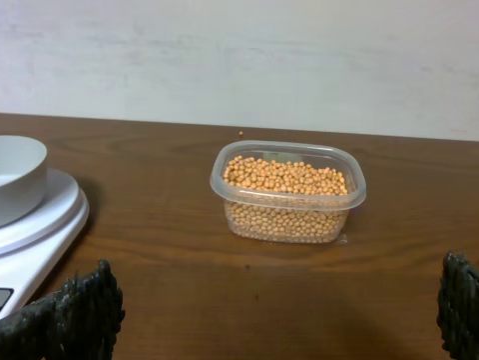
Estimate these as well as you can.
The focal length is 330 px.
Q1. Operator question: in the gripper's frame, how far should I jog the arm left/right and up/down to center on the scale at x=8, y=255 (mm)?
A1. left: 233 millimeters, then down: 107 millimeters

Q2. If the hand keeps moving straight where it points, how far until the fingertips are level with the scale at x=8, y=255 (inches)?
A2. ~6.1 inches

